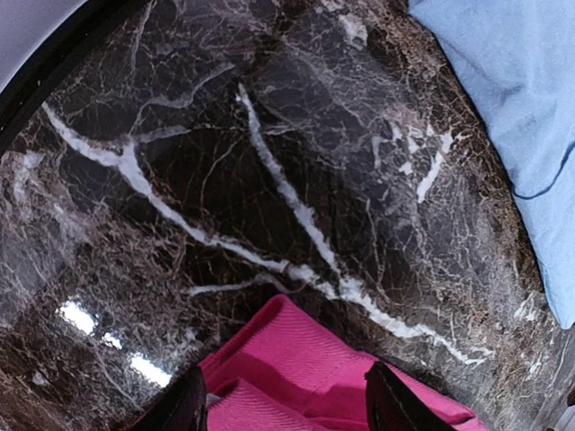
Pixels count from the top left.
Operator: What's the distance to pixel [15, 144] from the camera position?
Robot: 81 millimeters.
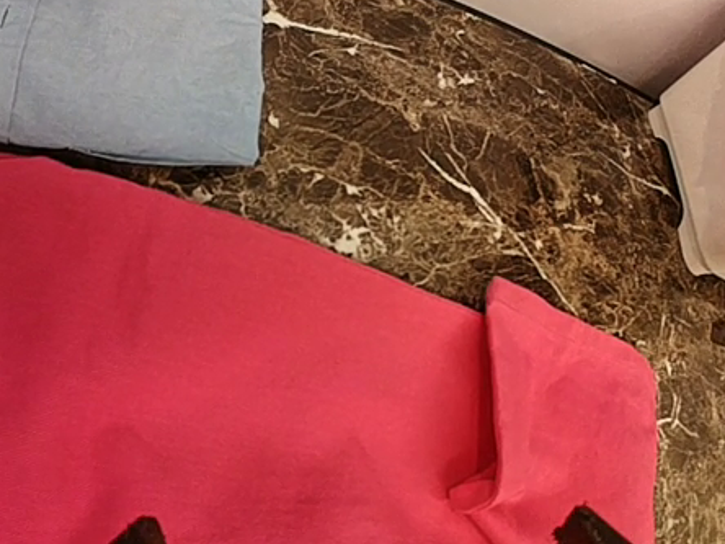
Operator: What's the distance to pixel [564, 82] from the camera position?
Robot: 505 millimeters.
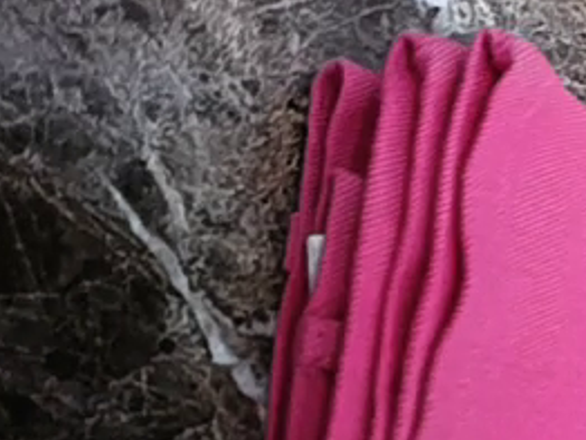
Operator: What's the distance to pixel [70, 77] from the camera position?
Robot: 144 millimeters.
